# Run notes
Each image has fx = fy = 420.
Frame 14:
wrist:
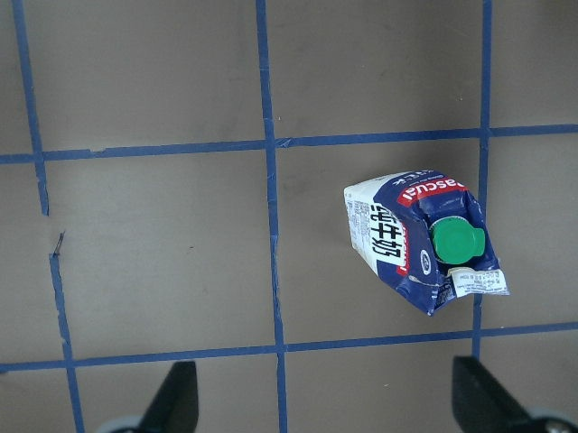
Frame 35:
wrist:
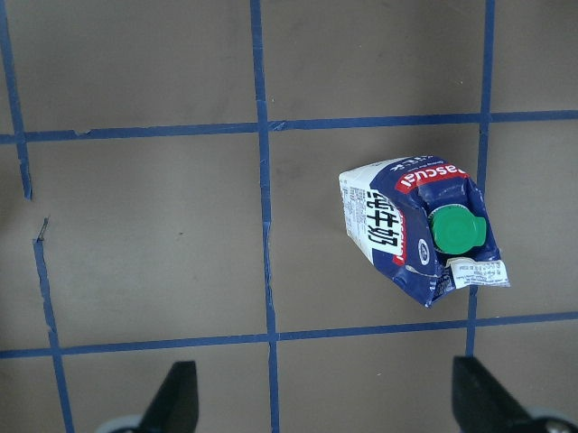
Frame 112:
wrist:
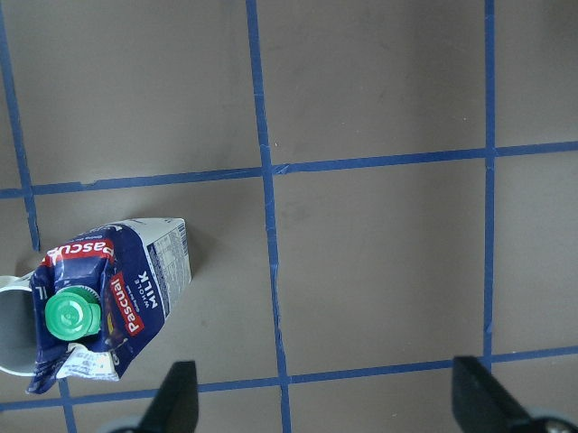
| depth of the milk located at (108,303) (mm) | 269 |
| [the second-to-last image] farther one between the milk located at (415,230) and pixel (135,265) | pixel (135,265) |
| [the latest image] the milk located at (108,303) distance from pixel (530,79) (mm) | 445 |
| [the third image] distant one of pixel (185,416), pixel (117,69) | pixel (117,69) |
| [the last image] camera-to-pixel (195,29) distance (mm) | 405 |
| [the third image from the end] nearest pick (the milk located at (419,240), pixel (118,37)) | milk located at (419,240) |
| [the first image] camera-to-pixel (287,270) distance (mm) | 476 |
